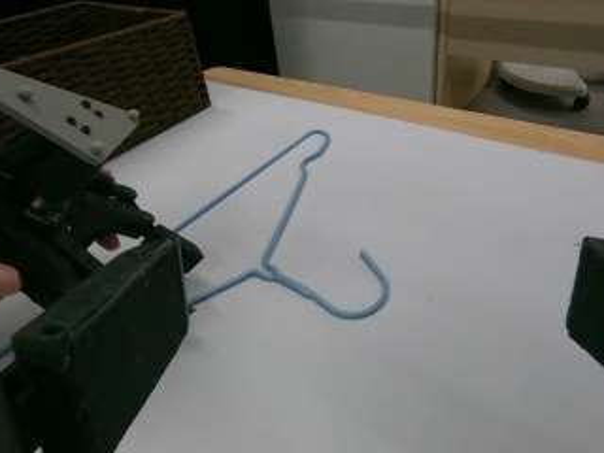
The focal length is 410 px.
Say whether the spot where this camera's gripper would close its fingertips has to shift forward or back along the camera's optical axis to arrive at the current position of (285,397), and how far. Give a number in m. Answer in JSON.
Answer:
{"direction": "forward", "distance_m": 0.124}

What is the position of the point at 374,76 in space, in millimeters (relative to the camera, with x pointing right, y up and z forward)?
(278, 569, 1533)

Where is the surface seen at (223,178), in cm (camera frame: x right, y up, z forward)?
(-7.9, 4.9, 42.8)

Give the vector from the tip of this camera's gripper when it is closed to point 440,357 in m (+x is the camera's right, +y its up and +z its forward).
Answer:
(0.063, -0.071, 0.125)

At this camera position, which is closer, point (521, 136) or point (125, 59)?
point (521, 136)

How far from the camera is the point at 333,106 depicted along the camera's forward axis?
20.62 inches

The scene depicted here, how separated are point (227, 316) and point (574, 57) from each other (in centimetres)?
135.2

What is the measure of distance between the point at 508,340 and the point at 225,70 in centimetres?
64.7

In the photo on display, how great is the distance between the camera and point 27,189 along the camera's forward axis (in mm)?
234

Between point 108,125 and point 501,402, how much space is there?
0.26 metres

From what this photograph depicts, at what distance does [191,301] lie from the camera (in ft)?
0.99

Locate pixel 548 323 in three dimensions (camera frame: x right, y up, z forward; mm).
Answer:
(152, -60, 239)

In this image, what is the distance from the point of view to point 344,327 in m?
0.26

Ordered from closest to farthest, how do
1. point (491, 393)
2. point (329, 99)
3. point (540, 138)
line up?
point (491, 393) → point (540, 138) → point (329, 99)

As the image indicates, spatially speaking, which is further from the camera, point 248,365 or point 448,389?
point 248,365

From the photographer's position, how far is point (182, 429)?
0.23 meters

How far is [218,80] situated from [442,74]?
1.03 m

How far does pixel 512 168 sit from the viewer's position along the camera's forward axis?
0.36 meters

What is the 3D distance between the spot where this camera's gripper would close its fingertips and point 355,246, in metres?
0.21

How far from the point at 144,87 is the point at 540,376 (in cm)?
49.0

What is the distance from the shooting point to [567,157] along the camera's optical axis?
36.3 centimetres

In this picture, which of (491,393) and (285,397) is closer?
(491,393)

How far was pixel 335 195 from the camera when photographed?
1.233ft

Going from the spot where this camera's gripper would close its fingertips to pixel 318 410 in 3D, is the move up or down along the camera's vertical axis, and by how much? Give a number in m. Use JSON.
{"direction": "down", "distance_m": 0.095}

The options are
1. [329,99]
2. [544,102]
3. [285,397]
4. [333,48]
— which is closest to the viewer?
[285,397]

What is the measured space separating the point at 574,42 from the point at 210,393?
4.570 feet

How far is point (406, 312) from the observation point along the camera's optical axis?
0.26 meters
